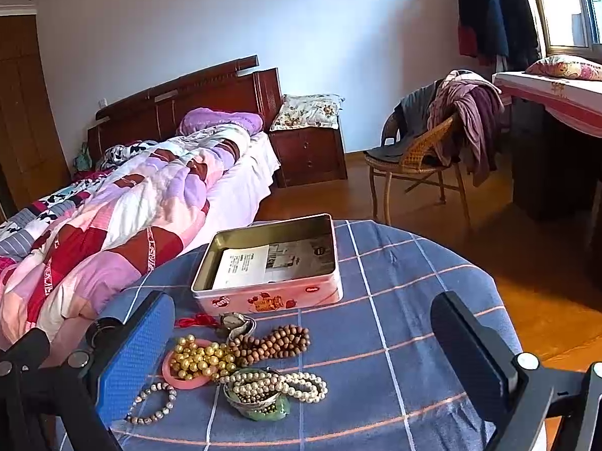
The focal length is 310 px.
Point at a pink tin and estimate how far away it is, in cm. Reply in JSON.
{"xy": [321, 287], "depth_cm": 37.2}
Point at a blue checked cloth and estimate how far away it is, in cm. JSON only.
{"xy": [394, 436], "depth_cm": 19.9}
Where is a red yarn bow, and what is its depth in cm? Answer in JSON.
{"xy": [203, 319], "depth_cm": 38.4}
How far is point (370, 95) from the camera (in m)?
2.426
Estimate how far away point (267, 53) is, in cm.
235.5
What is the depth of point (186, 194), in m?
1.073
